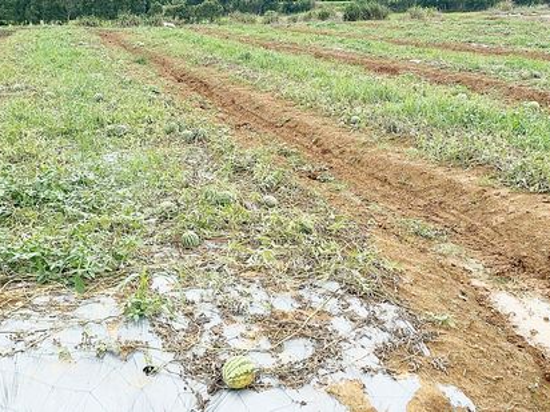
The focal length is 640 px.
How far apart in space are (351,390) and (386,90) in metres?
8.45

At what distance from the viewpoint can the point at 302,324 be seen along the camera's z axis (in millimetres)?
4277

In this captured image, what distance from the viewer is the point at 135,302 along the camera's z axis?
4.15m

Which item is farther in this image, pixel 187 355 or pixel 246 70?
pixel 246 70

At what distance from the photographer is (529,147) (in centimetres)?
816

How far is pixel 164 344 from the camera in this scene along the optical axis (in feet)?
12.8

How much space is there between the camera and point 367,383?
3.88m

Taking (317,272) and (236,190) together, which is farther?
(236,190)

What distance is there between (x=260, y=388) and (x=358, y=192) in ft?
14.7

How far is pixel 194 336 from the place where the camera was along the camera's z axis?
159 inches

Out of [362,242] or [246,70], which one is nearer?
[362,242]

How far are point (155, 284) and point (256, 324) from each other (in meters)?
0.82

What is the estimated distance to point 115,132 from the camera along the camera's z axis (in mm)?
9077

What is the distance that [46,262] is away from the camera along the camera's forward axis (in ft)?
15.3

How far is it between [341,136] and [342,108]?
4.48 feet

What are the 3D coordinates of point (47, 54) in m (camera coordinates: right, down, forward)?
(-6.64, -4.44, 18.45)

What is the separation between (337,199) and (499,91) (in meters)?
7.41

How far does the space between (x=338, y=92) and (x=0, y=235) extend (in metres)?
7.84

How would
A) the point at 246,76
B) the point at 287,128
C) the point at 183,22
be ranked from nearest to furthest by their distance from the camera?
the point at 287,128
the point at 246,76
the point at 183,22

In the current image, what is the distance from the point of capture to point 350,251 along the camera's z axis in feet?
17.9

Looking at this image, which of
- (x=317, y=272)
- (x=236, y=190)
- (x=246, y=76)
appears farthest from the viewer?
(x=246, y=76)

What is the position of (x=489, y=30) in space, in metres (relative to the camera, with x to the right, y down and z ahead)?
(9.53, -7.84, 28.44)

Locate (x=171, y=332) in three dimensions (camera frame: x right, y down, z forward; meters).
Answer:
(-0.66, 0.81, 4.04)
